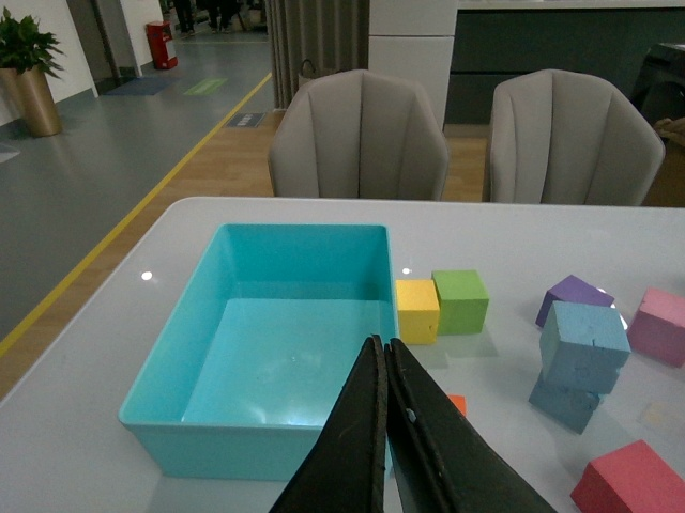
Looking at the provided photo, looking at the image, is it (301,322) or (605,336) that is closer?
(605,336)

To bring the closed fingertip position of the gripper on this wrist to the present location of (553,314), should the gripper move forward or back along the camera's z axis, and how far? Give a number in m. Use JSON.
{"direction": "forward", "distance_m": 0.315}

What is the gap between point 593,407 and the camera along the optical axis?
0.41m

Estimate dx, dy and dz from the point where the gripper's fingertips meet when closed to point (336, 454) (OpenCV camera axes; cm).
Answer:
(-1.0, 0.8, -3.8)

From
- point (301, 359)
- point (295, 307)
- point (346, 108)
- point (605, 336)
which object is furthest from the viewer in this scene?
point (346, 108)

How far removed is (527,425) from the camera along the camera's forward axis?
17.41 inches

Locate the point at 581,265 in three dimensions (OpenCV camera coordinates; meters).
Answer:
(0.389, 0.005, 0.689)

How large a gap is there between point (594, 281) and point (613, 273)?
0.05 metres

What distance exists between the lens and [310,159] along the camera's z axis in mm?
978

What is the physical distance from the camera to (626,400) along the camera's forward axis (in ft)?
1.53

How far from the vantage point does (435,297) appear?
1.703 ft

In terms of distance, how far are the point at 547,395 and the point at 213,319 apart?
397 mm

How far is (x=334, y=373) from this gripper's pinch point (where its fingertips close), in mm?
410

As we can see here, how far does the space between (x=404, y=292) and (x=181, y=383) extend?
0.27 metres

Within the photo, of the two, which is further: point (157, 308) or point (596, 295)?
point (157, 308)

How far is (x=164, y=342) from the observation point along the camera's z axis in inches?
16.25

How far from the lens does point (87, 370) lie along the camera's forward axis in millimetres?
511

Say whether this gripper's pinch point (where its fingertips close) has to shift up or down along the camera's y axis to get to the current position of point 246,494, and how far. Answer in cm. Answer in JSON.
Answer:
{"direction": "down", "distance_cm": 19.0}

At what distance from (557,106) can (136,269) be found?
0.96 metres

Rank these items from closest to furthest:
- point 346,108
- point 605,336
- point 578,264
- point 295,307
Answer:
point 605,336 < point 295,307 < point 578,264 < point 346,108

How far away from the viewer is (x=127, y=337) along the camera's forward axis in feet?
1.83

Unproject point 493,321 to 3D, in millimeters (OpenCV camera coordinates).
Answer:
(204, 79, 572)

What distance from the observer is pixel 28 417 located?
1.505ft

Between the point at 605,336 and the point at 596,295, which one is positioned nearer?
the point at 605,336

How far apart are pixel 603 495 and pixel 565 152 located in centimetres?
86.6

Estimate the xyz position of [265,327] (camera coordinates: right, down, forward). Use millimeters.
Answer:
(-100, 86, 562)

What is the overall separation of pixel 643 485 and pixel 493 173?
777 millimetres
